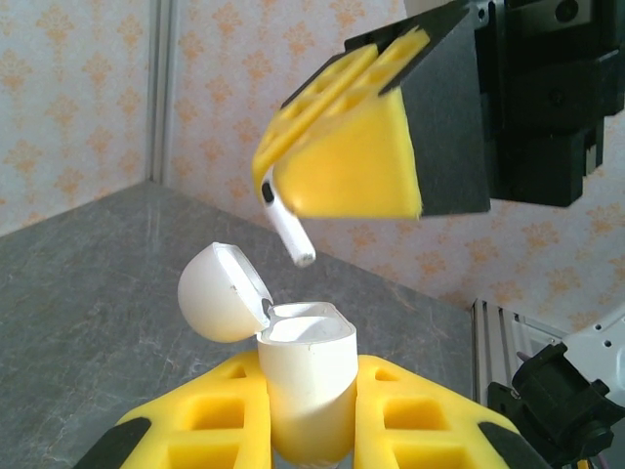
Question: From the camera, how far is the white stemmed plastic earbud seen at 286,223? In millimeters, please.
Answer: 105 mm

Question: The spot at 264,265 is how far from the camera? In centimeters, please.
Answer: 65.7 cm

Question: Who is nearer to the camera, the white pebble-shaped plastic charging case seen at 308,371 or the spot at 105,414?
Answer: the white pebble-shaped plastic charging case seen at 308,371

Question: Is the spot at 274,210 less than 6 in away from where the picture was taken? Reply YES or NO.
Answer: YES

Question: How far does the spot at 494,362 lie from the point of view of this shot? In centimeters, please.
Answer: 58.3 cm

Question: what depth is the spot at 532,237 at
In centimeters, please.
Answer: 64.8 cm

